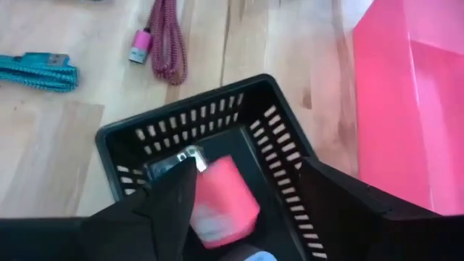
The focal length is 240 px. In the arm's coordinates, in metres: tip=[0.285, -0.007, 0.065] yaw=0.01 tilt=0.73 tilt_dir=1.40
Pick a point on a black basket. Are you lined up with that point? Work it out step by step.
Black basket: at (235, 119)
Going straight down, the gripper lands at: (238, 181)
Gap right in the picture ≈ 0.004 m
Gap up in the picture ≈ 0.051 m
Picture right, in the arm's axes = (cos(yaw), sin(yaw)) = (cos(0.01), sin(0.01)) = (1.000, 0.010)
Picture up, in the arm's axes = (-sin(yaw), cos(yaw)) = (-0.010, 1.000)
Move = gap right · picture right + gap up · picture up = 0.004 · (1.000, 0.010) + 0.051 · (-0.010, 1.000) = (0.003, 0.051) m
New position = tip + move = (0.285, -0.007) + (0.003, 0.051) = (0.288, 0.044) m
Distance to move = √(0.003² + 0.051²) = 0.051 m
Lined up (within 0.02 m)? 0.051 ≥ 0.02, so no
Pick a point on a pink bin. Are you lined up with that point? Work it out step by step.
Pink bin: at (408, 32)
Going straight down, the gripper lands at: (238, 181)
Gap right in the picture ≈ 0.130 m
Gap up in the picture ≈ 0.112 m
Picture right, in the arm's axes = (cos(yaw), sin(yaw)) = (cos(0.01), sin(0.01)) = (1.000, 0.010)
Picture up, in the arm's axes = (-sin(yaw), cos(yaw)) = (-0.010, 1.000)
Move = gap right · picture right + gap up · picture up = 0.130 · (1.000, 0.010) + 0.112 · (-0.010, 1.000) = (0.129, 0.113) m
New position = tip + move = (0.285, -0.007) + (0.129, 0.113) = (0.414, 0.106) m
Distance to move = √(0.129² + 0.113²) = 0.171 m
Lined up (within 0.02 m)? 0.171 ≥ 0.02, so no
